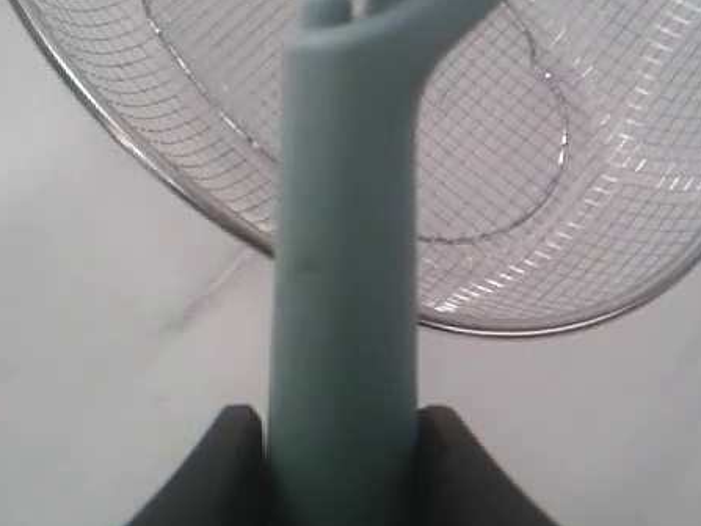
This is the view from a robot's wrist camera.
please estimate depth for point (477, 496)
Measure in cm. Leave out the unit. 8.9
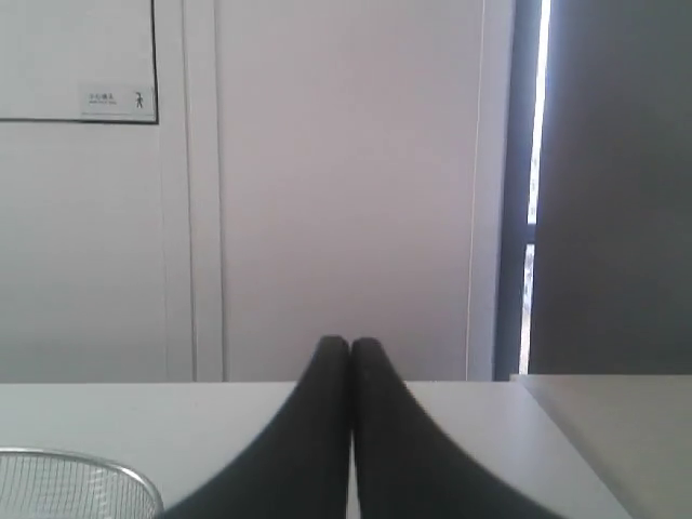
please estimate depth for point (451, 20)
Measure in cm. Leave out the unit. 109.4
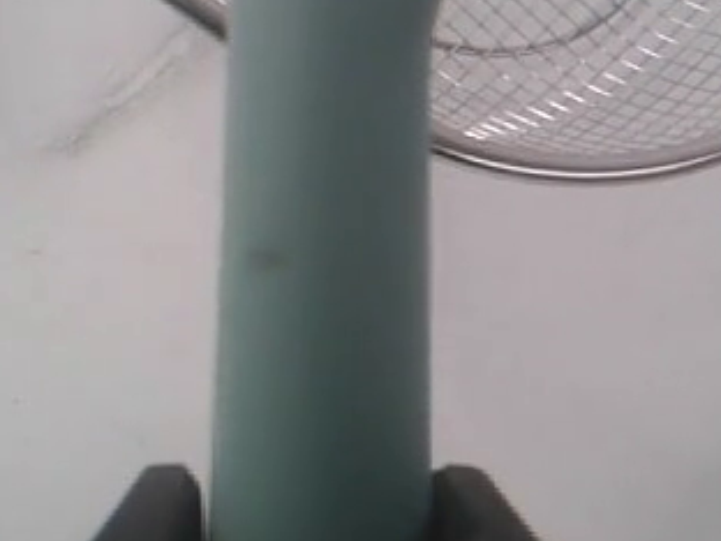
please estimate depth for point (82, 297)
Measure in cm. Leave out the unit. 29.1
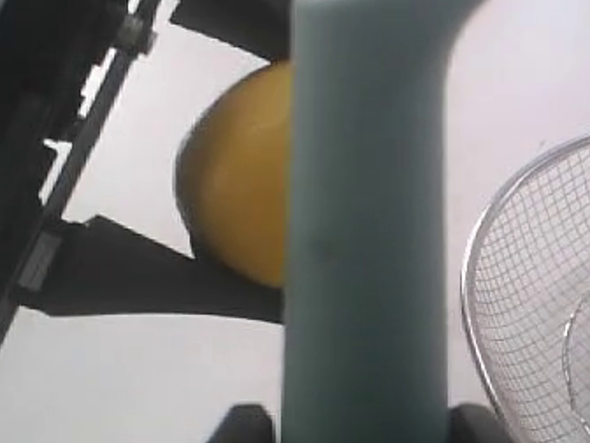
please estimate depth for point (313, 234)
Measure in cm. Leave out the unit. 10.5
